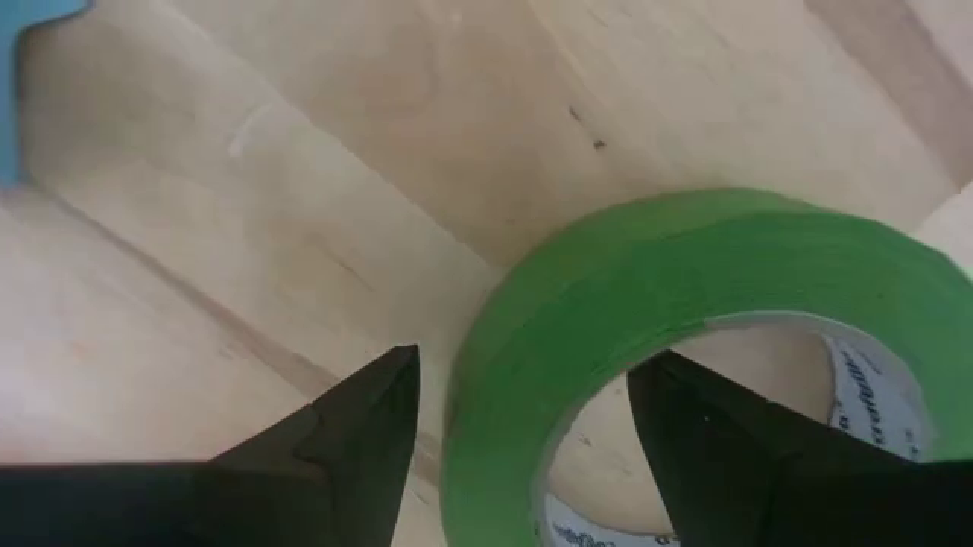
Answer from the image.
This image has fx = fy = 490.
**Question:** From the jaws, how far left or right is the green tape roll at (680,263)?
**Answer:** 0.9 inches right

